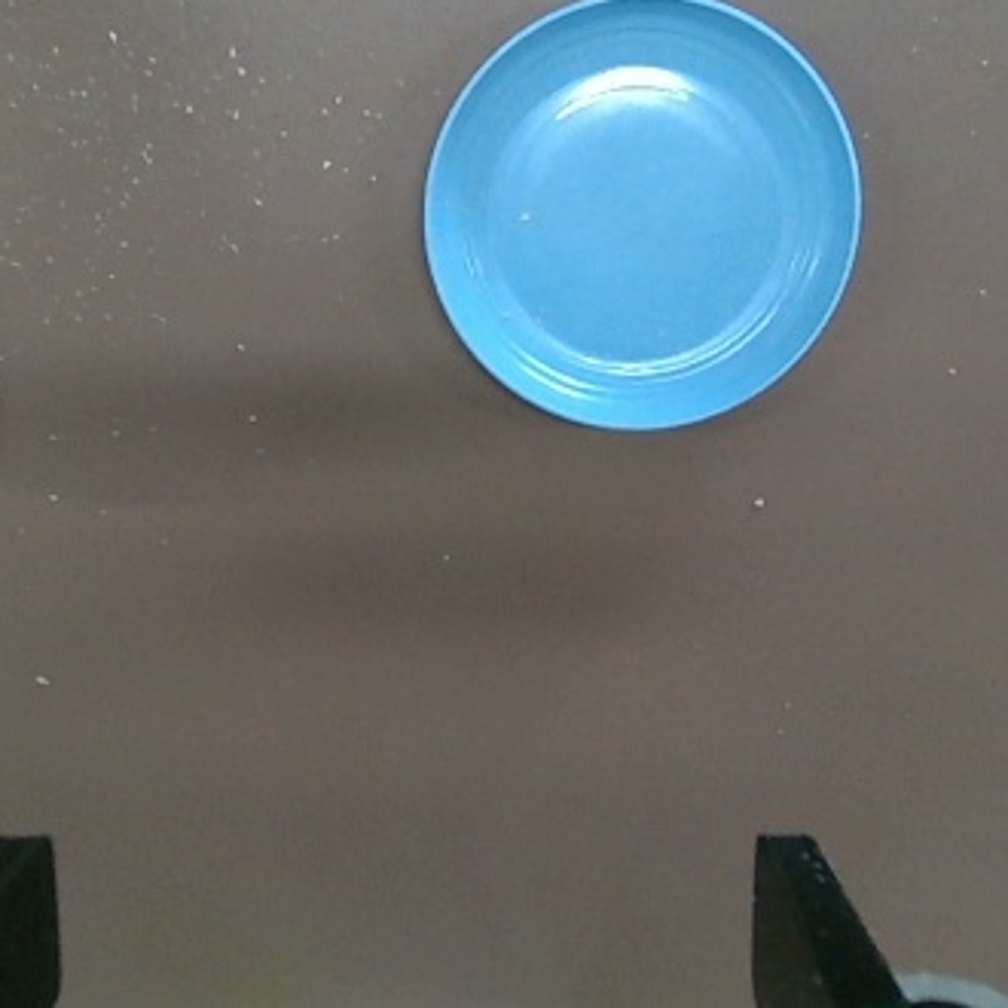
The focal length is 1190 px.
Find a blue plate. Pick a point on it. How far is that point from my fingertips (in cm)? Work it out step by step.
Where the fingertips would meet: pixel (410, 860), depth: about 16.4 cm
Blue plate: pixel (646, 172), depth: about 54.7 cm
Forward = object depth - fingertip depth = 54.7 - 16.4 = 38.3 cm
Right of the fingertips: about 8.5 cm
Down from the fingertips: about -17.3 cm
Distance = sqrt(forward^2 + right^2 + down^2) = sqrt(38.3^2 + 8.5^2 + (-17.3)^2) = 42.9 cm
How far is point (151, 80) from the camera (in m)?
0.541
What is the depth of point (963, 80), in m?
0.548
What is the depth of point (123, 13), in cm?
53.3
